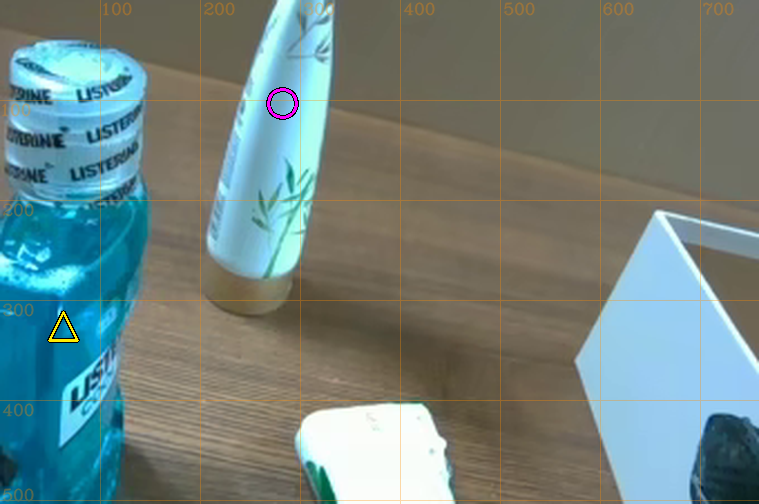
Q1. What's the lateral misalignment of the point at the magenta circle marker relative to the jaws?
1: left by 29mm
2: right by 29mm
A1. 1

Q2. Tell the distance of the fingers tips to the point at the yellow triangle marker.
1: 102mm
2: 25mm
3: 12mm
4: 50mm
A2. 1

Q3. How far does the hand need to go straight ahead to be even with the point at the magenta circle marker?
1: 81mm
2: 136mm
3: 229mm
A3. 3

